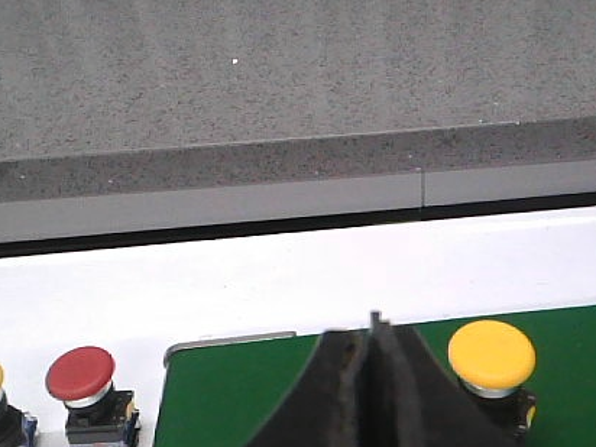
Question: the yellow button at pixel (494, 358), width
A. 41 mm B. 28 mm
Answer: A. 41 mm

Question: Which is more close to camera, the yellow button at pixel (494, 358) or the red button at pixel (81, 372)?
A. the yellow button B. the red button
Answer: A. the yellow button

